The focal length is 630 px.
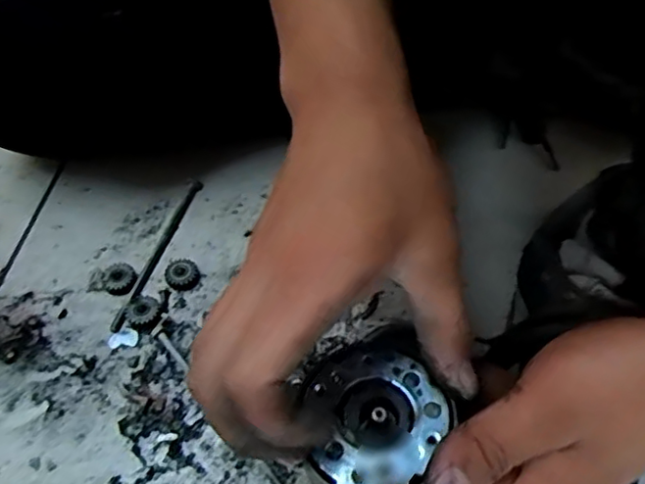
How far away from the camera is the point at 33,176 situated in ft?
1.518

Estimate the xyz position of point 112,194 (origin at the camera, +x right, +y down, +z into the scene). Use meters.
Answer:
(-0.151, -0.034, 0.453)

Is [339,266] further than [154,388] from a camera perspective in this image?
No

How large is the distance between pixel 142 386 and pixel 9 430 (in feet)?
0.243

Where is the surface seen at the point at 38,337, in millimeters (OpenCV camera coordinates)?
(-173, 58, 385)

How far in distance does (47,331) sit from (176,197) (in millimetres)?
127

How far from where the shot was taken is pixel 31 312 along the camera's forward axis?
1.297 feet

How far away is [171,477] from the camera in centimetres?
33.5

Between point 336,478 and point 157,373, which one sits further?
point 157,373

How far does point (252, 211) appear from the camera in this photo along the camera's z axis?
1.462 ft

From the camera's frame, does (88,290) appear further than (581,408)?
Yes

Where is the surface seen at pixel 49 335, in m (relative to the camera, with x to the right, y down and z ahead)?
(-0.167, 0.057, 0.385)

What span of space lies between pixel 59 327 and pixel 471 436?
0.272 meters

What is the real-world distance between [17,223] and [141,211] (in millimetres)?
86

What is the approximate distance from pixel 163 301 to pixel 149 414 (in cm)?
7.5

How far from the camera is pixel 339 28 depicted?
0.242 meters

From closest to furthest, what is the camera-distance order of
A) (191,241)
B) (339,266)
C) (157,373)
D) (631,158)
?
(339,266) < (631,158) < (157,373) < (191,241)

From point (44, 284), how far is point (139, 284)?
6.2cm

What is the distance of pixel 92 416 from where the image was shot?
355mm

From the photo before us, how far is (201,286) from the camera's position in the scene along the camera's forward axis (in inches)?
16.12

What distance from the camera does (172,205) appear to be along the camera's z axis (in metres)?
0.449

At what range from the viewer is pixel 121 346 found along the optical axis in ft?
1.250

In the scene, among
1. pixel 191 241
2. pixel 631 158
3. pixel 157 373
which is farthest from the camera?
pixel 191 241
